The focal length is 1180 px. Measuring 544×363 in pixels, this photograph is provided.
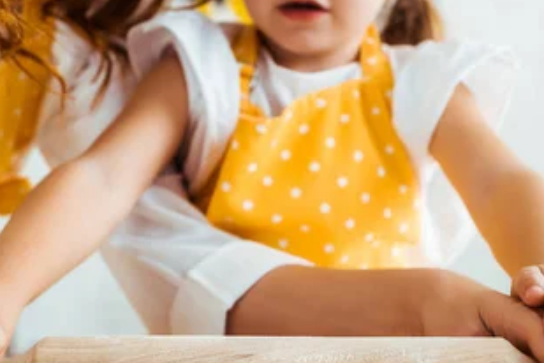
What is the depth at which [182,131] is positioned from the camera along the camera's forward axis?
1.01m

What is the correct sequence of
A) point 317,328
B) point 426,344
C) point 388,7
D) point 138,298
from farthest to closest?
point 388,7, point 138,298, point 317,328, point 426,344

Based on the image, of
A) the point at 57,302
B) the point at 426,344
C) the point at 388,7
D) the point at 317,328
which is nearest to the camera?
the point at 426,344

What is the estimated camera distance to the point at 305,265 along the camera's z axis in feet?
3.07

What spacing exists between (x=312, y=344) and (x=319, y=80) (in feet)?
1.82

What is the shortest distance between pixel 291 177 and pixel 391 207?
91 millimetres

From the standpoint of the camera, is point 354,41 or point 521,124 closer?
point 354,41

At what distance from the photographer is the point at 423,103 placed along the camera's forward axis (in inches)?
39.8

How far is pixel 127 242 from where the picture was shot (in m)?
1.02

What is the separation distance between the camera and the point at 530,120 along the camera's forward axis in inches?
109

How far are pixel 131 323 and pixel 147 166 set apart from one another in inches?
67.8

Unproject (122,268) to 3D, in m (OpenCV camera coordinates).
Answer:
(-0.14, 0.08, 1.06)

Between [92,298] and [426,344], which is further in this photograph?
[92,298]

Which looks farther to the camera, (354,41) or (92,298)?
(92,298)

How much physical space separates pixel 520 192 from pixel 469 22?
198cm

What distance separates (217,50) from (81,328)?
1.70 m

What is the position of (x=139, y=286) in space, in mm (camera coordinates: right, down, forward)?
(-117, 92, 1039)

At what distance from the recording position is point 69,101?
1.04 m

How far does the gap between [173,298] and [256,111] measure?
18cm

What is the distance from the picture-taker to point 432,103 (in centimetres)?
101

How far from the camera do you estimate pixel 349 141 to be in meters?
1.03

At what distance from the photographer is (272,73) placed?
3.49 ft

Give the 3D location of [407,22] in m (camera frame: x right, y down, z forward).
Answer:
(0.14, -0.17, 1.27)
